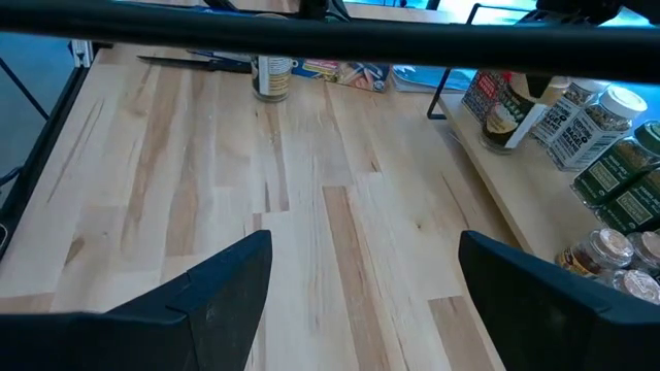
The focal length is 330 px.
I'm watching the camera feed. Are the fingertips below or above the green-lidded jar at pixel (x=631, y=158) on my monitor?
Below

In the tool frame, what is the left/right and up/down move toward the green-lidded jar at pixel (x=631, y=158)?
Right 314mm; down 41mm

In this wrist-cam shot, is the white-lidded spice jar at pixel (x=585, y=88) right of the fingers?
Yes

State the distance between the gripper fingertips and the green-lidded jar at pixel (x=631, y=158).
About 408mm

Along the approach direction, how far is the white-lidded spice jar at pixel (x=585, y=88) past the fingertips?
About 333mm

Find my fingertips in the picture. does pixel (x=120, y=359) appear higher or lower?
Lower

